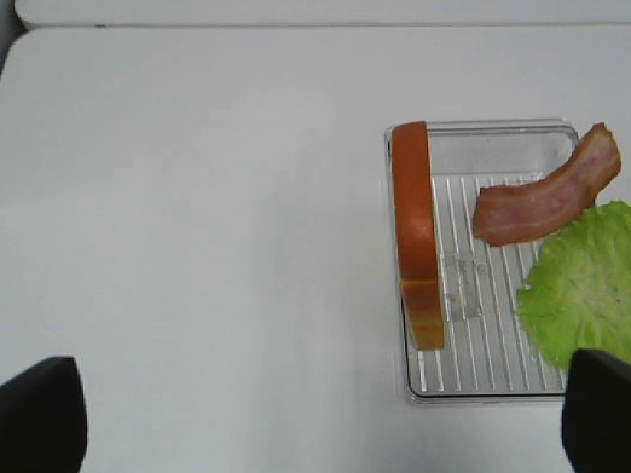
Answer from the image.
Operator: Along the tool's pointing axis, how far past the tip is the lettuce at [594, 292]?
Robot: The lettuce at [594, 292] is 0.239 metres ahead.
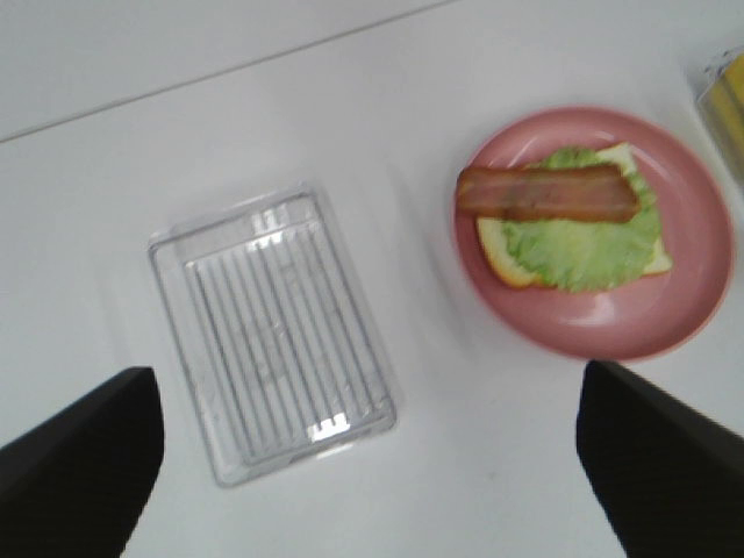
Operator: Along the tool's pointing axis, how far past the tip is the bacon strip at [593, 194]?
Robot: The bacon strip at [593, 194] is 0.323 metres ahead.
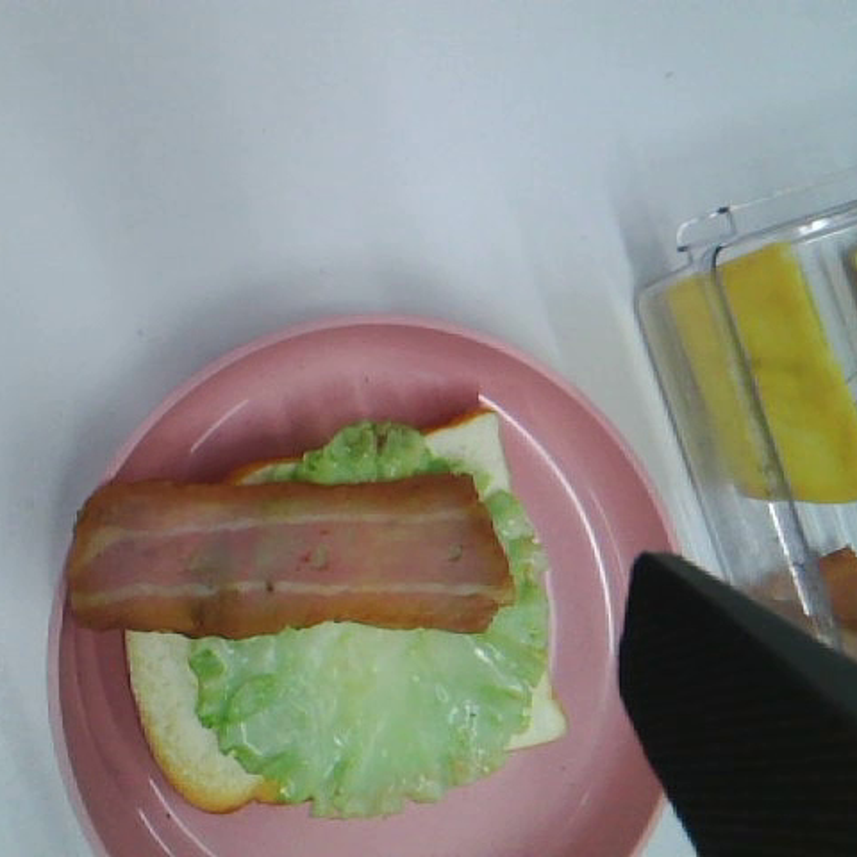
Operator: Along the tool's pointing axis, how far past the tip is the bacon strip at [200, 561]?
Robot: The bacon strip at [200, 561] is 0.121 metres ahead.
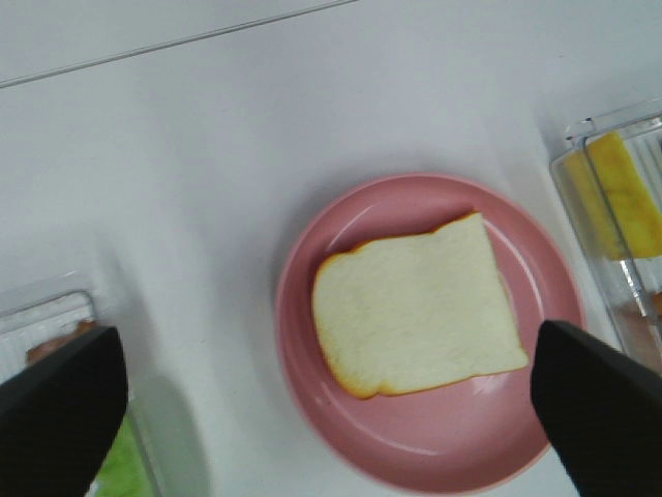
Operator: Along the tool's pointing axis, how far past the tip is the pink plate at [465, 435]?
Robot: The pink plate at [465, 435] is 0.172 metres ahead.
